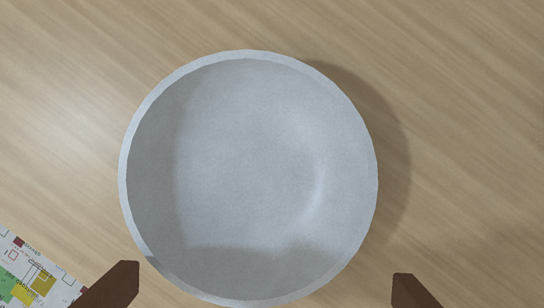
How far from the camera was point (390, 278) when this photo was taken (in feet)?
0.499

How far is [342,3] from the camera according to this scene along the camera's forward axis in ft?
0.473

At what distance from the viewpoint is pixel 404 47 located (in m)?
0.144

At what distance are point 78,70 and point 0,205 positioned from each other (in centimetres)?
6.9

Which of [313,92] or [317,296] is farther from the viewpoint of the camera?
[317,296]

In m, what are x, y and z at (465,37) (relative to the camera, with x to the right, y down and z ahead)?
(0.076, -0.046, 0.143)

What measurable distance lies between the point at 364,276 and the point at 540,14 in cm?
12.4

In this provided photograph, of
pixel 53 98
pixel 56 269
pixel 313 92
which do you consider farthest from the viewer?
pixel 56 269

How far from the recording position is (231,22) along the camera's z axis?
5.79 inches

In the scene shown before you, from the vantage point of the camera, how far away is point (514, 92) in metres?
0.144

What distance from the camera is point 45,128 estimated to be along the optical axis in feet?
0.506

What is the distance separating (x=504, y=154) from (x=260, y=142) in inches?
3.85

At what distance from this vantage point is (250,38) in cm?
14.7

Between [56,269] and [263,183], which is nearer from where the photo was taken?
[263,183]

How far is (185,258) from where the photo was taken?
0.139 m

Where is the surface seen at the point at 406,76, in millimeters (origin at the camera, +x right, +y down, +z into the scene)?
(54, -31, 145)

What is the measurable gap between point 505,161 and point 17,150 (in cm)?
20.3

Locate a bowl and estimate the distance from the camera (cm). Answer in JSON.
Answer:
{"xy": [247, 179], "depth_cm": 14.8}
